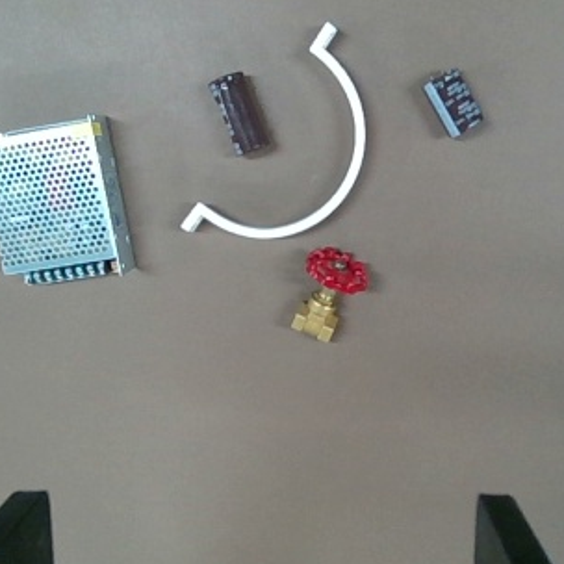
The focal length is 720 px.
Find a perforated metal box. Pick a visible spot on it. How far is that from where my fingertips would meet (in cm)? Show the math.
Where the fingertips would meet: at (263, 534), depth: about 16.4 cm
Perforated metal box: at (49, 179), depth: about 56.6 cm
Ahead = object depth - fingertip depth = 56.6 - 16.4 = 40.2 cm
Right of the fingertips: about -19.4 cm
Down from the fingertips: about -12.8 cm
Total distance = sqrt(ahead^2 + right^2 + down^2) = sqrt(40.2^2 + (-19.4)^2 + (-12.8)^2) = 46.4 cm
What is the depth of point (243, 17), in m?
0.569
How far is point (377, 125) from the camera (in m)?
0.577
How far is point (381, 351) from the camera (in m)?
0.610
